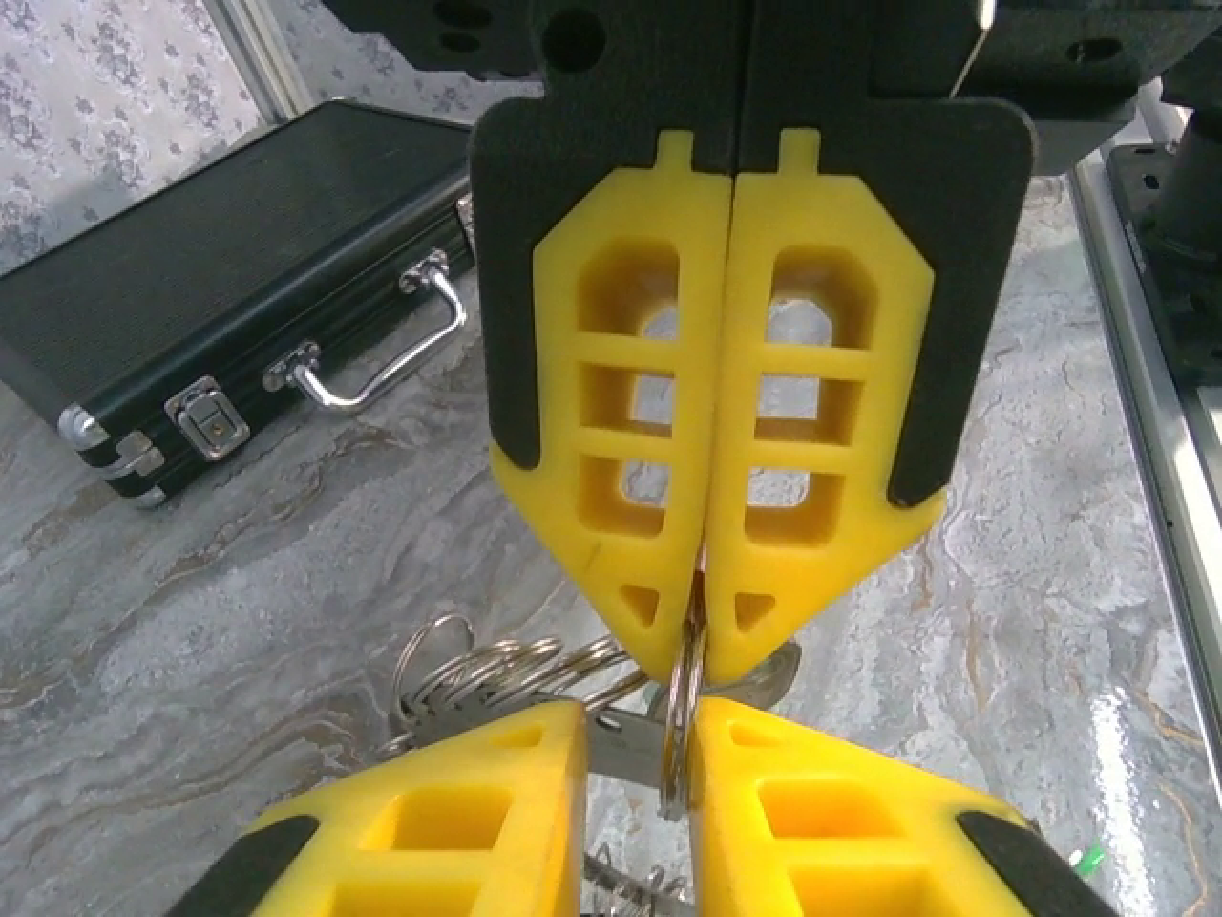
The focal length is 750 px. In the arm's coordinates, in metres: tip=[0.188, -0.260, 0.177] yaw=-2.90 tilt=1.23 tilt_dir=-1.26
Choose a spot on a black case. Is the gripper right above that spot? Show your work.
Black case: at (146, 329)
Where the gripper would land: below the image
Error right in the image ≈ -0.263 m
Error up in the image ≈ 0.265 m
Image right, in the arm's axes = (cos(yaw), sin(yaw)) = (cos(-2.90), sin(-2.90)) = (-0.971, -0.239)
Image up, in the arm's axes = (-sin(yaw), cos(yaw)) = (0.239, -0.971)
Move = error right × image right + error up × image up = -0.263 × (-0.971, -0.239) + 0.265 × (0.239, -0.971) = (0.319, -0.194) m
Goal = tip + move = (0.188, -0.260) + (0.319, -0.194) = (0.507, -0.454) m
Length of the move = √(0.319² + (-0.194)²) = 0.373 m
Lined up (within 0.02 m)? 0.373 ≥ 0.02, so no
